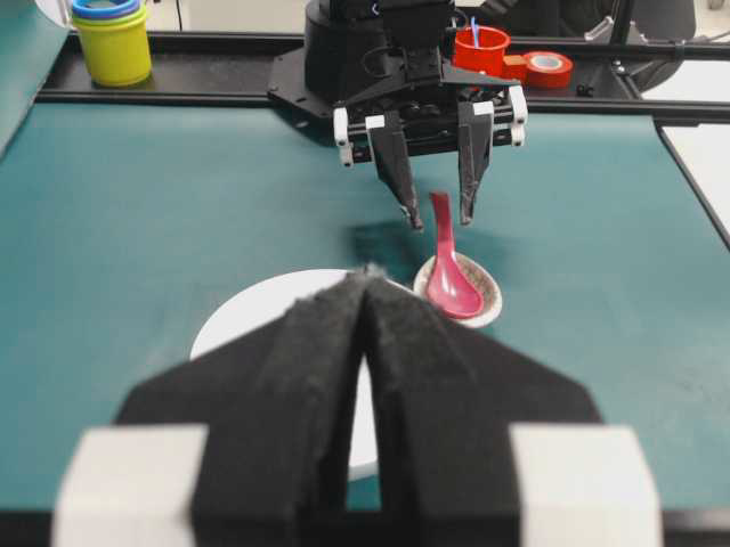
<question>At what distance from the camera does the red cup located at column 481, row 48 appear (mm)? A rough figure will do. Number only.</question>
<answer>769</answer>
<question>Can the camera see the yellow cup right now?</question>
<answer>Yes</answer>
